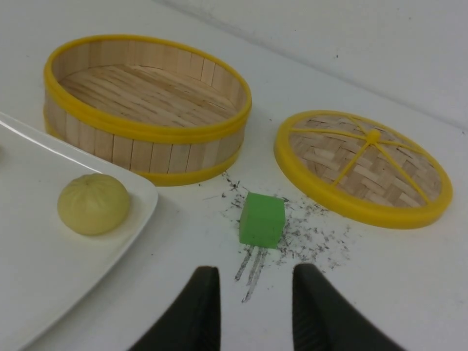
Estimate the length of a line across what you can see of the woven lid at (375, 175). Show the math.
Actual span ≈ 20.8 cm
Edges: (279, 132), (445, 207)
Span in pixels = √((445 - 279)² + (207 - 132)²) = 182 px
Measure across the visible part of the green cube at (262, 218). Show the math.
Actual span ≈ 4.6 cm
Edges: (257, 245), (267, 196)
Span in pixels = √((267 - 257)² + (245 - 196)²) = 50 px
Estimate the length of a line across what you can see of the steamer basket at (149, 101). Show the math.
Actual span ≈ 22.1 cm
Edges: (50, 56), (239, 147)
Span in pixels = √((239 - 50)² + (147 - 56)²) = 210 px
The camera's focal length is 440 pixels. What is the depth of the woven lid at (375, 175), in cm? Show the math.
Depth = focal length · actual span / span in pixels = 440 · 20.8 / 182 = 50.3 cm
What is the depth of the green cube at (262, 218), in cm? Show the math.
Depth = focal length · actual span / span in pixels = 440 · 4.6 / 50 = 40.5 cm
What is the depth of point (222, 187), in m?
0.463
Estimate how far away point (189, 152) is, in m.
0.429
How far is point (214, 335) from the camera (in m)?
0.103
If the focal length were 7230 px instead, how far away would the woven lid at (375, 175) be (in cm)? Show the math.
Depth = focal length · actual span / span in pixels = 7230 · 20.8 / 182 = 826.3 cm
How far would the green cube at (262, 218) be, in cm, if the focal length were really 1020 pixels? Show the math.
Depth = focal length · actual span / span in pixels = 1020 · 4.6 / 50 = 93.8 cm
